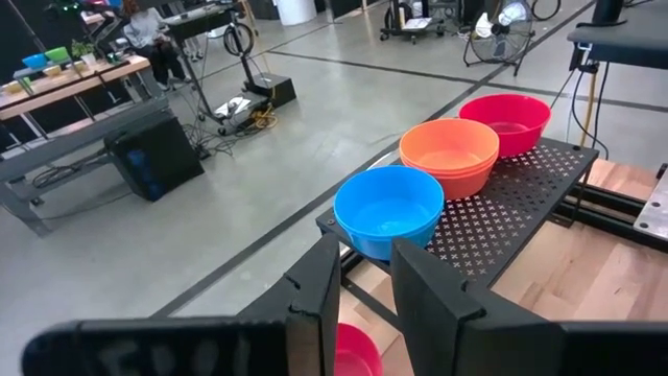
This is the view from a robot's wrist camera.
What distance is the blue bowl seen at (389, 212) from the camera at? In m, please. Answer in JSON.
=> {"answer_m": 0.408}
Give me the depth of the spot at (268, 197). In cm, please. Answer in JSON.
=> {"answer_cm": 222.8}
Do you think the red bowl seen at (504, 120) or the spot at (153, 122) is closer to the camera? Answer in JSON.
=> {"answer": "red bowl seen at (504, 120)"}
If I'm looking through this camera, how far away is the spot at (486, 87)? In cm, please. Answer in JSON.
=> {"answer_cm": 278.0}
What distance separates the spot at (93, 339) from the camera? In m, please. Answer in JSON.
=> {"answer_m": 0.036}
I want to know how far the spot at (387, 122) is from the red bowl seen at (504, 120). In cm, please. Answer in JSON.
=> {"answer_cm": 221.3}
